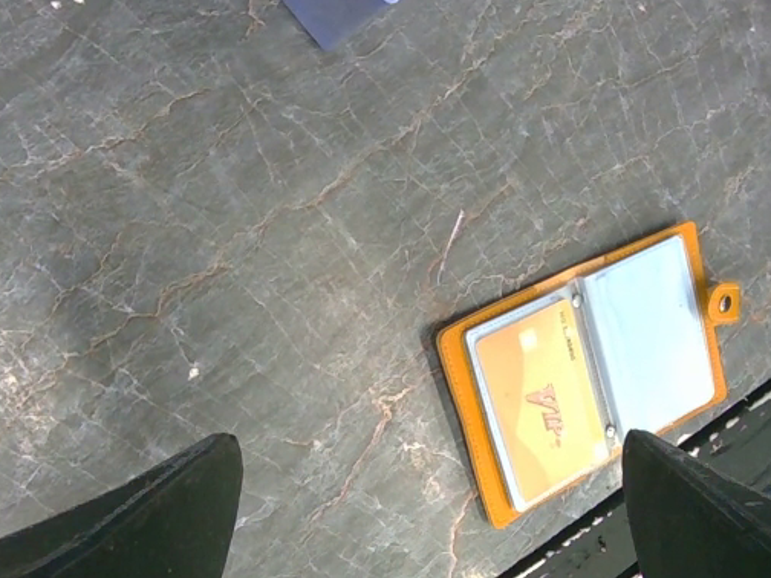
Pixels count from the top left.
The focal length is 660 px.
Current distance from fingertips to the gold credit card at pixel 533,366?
About 16.5 centimeters from the gold credit card at pixel 533,366.

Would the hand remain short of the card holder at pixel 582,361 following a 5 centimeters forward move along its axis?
yes

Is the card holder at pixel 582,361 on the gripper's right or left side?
Right, no doubt.

